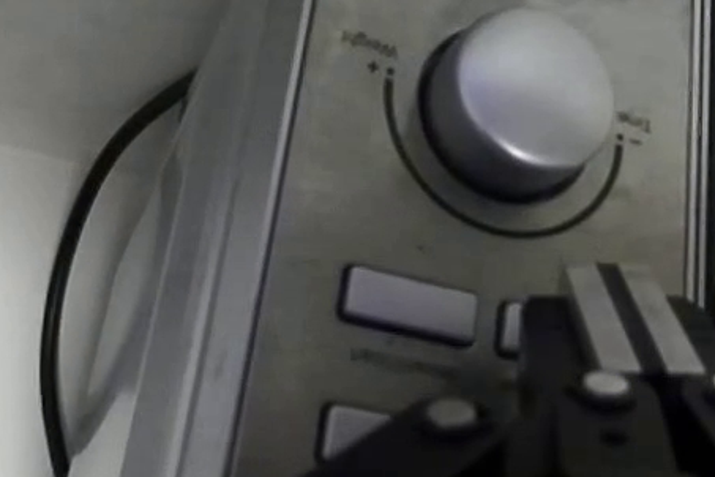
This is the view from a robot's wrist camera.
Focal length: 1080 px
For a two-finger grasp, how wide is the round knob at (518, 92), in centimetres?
I'd say 3.2 centimetres.
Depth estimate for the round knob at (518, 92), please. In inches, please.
Looks like 6.9 inches.
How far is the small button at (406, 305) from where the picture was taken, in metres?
The depth is 0.169 metres.
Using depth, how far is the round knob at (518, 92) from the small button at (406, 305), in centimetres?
I'd say 3.9 centimetres.
